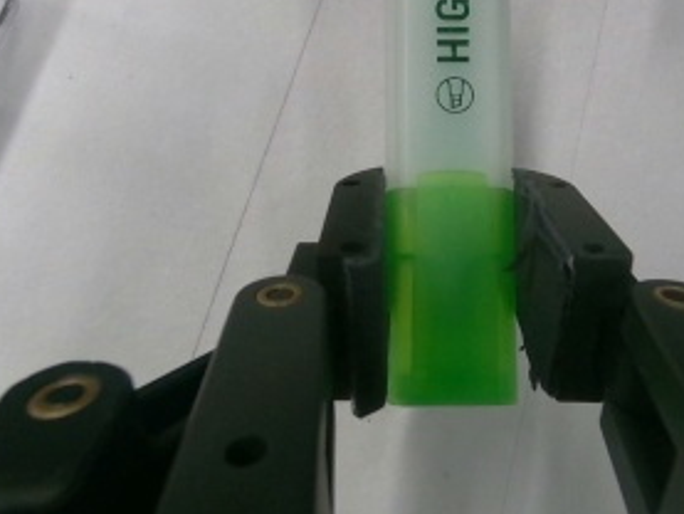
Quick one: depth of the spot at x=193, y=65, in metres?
0.18 metres.
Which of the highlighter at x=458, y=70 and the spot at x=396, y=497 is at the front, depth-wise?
The highlighter at x=458, y=70.
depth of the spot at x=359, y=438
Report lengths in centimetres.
14 centimetres.
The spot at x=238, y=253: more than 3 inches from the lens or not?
Yes.
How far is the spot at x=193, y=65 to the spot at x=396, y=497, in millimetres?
147 millimetres.
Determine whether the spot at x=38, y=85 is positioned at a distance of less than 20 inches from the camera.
Yes.
